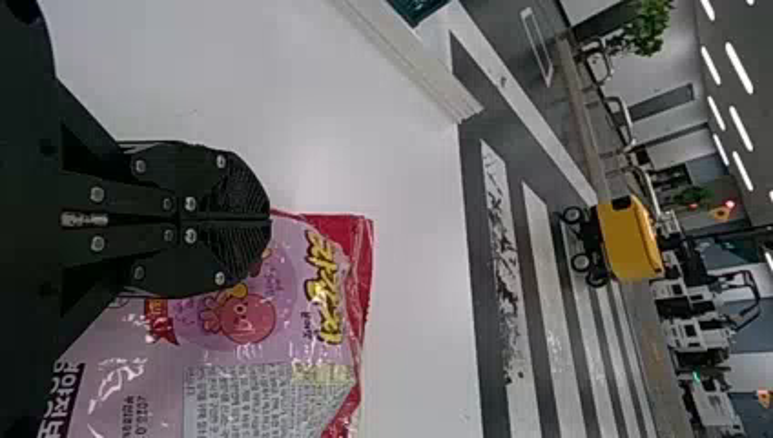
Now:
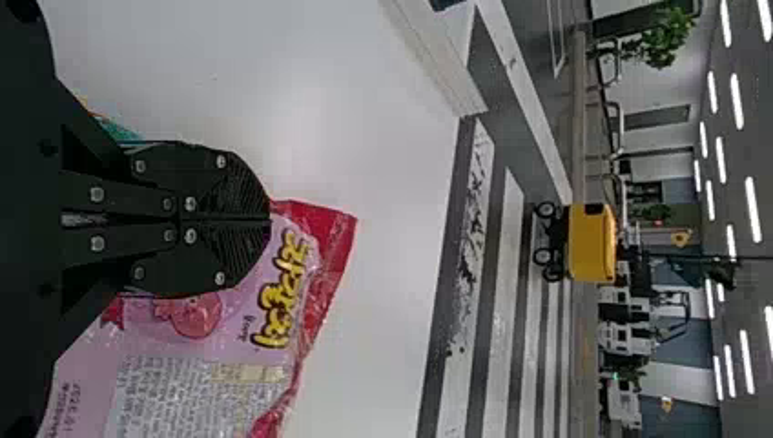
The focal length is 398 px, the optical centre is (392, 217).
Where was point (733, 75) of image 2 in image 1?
[727, 44]
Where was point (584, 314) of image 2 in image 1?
[643, 317]
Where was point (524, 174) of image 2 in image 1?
[541, 185]
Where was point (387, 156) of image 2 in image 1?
[390, 165]
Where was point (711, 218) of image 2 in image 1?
[750, 188]
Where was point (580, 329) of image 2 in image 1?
[643, 333]
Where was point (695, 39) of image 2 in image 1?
[678, 20]
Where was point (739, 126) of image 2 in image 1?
[749, 91]
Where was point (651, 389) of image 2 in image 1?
[741, 384]
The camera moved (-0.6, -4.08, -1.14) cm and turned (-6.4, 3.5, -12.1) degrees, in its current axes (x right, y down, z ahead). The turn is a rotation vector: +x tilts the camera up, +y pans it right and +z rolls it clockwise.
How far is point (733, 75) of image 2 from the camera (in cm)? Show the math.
Same point in image 1: (727, 44)
Lens distortion: small
With the camera's turn undone = (727, 44) rotated by (6.4, -3.5, 12.1) degrees = (734, 72)
Parallax in y = 72 - 75 = -3 px, too small to triangulate
Estimated depth ≈ 759.7 cm
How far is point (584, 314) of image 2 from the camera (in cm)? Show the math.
Same point in image 1: (643, 317)
Lens distortion: small
With the camera's turn undone = (643, 317) rotated by (6.4, -3.5, 12.1) degrees = (584, 313)
Parallax in y = 313 - 314 = -1 px, too small to triangulate
Estimated depth ≈ 640.9 cm
